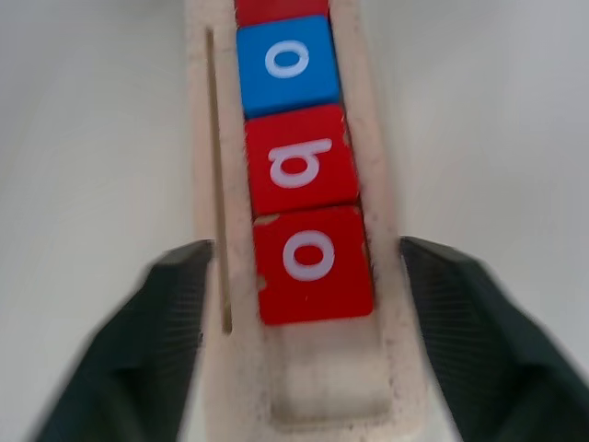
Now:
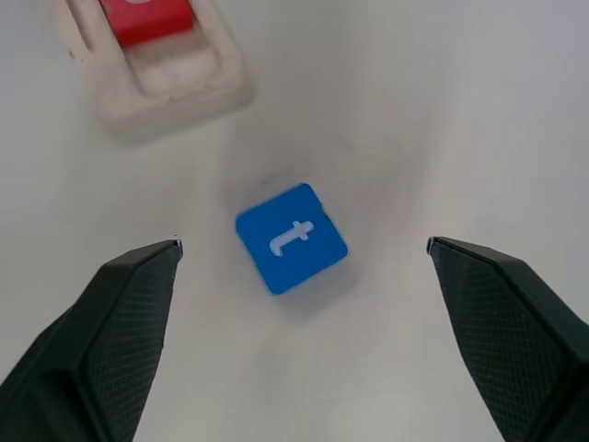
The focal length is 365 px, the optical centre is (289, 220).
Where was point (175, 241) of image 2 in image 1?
on the gripper
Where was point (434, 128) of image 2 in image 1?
out of view
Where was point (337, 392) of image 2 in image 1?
out of view
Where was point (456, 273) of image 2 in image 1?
on the gripper
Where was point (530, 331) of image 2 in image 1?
on the gripper
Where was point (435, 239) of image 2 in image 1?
on the gripper
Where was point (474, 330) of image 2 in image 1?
on the gripper
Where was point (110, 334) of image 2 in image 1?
on the gripper
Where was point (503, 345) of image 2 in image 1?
on the gripper
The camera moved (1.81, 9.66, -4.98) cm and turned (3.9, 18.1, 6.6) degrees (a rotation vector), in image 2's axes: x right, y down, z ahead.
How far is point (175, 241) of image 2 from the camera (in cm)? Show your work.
Same point in image 1: it moves with the camera, so can't triangulate
Estimated depth ~ 10.2 cm
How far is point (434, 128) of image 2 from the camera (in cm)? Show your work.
Same point in image 1: out of view, so can't triangulate
Estimated depth ~ 18.1 cm
